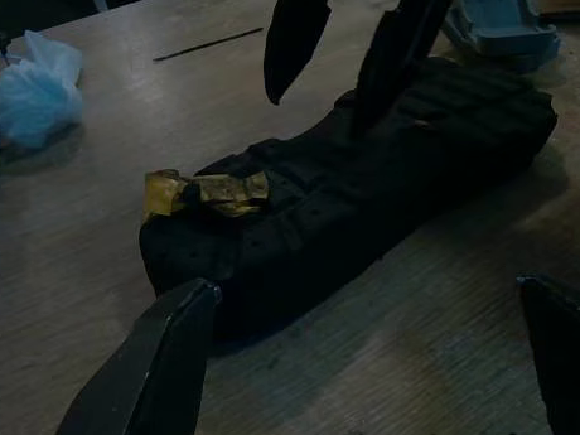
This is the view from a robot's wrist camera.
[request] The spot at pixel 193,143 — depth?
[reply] 31.8 centimetres.
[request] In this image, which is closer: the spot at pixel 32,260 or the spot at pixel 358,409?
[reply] The spot at pixel 358,409.
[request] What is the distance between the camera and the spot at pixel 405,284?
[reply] 20.3 centimetres.
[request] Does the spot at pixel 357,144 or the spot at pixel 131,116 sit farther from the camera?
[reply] The spot at pixel 131,116.
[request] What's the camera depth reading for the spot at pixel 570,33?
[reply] 35.5 centimetres.
